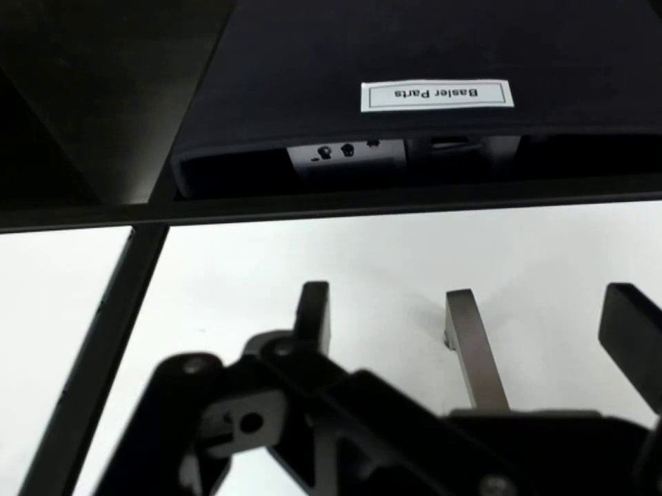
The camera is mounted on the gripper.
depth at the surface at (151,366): 25.2 cm
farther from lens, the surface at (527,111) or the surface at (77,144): The surface at (77,144)
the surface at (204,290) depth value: 27.8 cm
